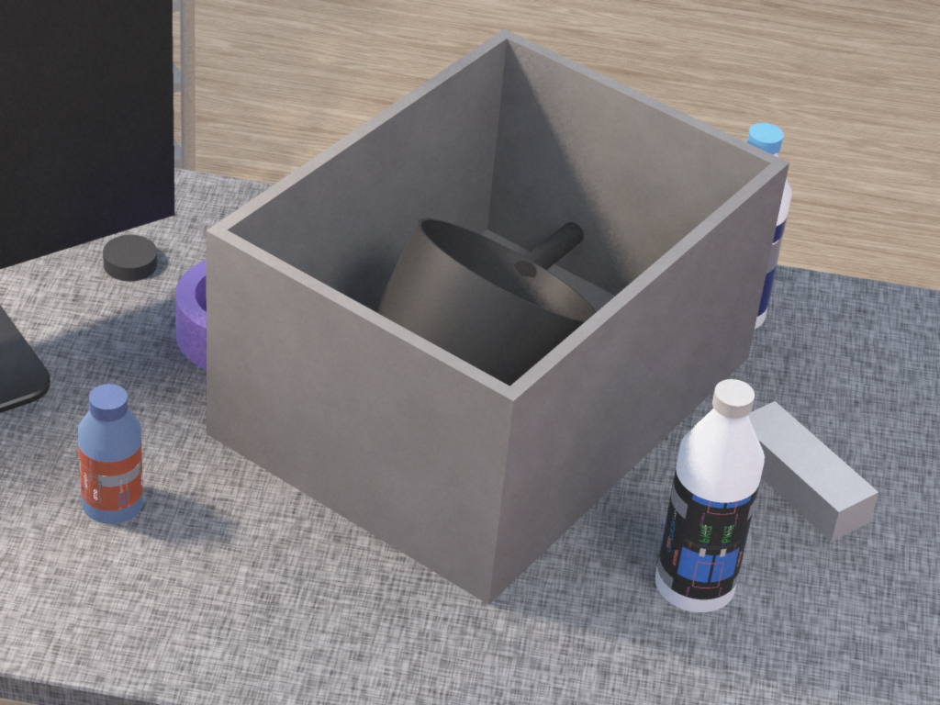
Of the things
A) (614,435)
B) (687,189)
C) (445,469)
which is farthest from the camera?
(687,189)

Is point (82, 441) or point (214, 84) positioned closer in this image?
point (82, 441)

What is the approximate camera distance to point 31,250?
1.92 metres

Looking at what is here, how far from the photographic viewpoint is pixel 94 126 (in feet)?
6.14

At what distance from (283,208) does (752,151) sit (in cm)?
40.4

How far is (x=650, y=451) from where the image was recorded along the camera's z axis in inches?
75.81

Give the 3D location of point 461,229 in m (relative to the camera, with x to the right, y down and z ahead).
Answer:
(-0.007, -0.105, 1.917)

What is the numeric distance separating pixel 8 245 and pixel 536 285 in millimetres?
453

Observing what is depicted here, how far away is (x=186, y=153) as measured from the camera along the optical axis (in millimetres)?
3182

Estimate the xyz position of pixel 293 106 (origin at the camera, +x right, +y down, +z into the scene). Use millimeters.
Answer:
(-301, -420, 3796)

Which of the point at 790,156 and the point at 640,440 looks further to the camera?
the point at 790,156

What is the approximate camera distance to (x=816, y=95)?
3942 millimetres

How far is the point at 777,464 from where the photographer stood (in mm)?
1884

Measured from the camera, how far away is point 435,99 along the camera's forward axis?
1940 mm

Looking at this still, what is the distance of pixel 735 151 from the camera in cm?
190.0

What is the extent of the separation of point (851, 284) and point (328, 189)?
0.55 m

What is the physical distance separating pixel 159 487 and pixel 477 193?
17.47 inches
